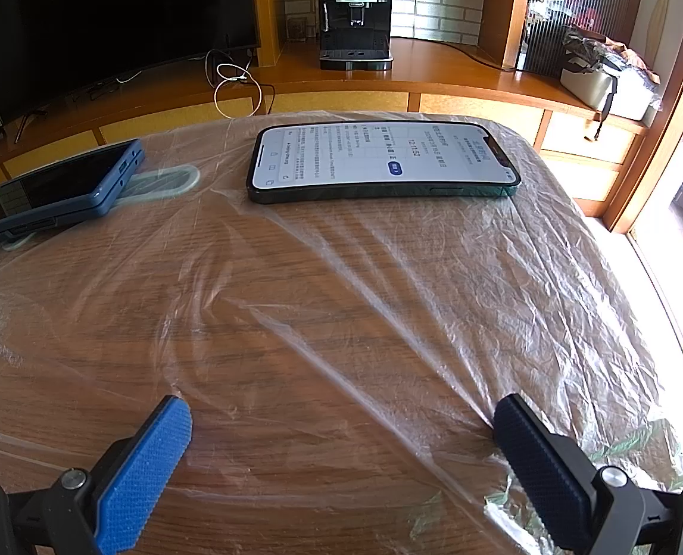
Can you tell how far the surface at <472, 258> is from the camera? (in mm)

The camera is 149 millimeters from the surface at <472, 258>.

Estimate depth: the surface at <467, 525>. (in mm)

Its depth is about 85 millimeters.

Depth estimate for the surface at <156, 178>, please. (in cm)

About 19.0 centimeters from the camera.

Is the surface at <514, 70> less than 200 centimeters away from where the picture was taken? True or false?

true

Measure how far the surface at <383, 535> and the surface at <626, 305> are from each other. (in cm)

roughly 14.4 centimeters

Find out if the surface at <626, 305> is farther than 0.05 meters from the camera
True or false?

true

